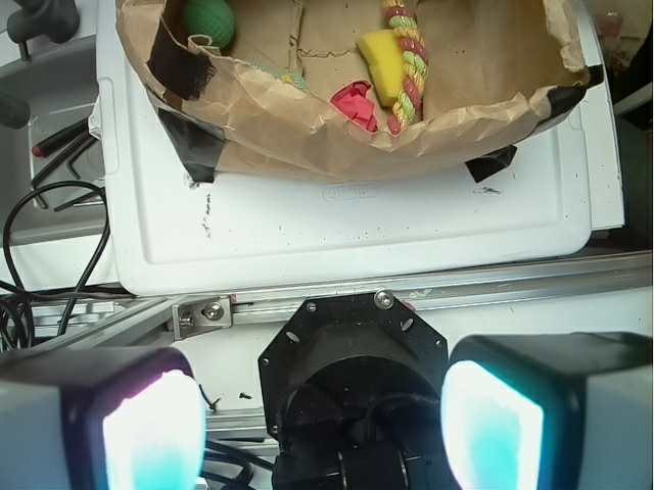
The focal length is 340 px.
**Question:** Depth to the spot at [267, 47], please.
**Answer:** 11.3 in

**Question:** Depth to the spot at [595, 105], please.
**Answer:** 10.6 in

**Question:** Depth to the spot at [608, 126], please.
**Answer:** 10.5 in

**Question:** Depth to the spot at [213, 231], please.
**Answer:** 11.7 in

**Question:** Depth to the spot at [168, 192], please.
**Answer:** 12.0 in

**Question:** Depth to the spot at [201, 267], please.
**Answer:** 11.7 in

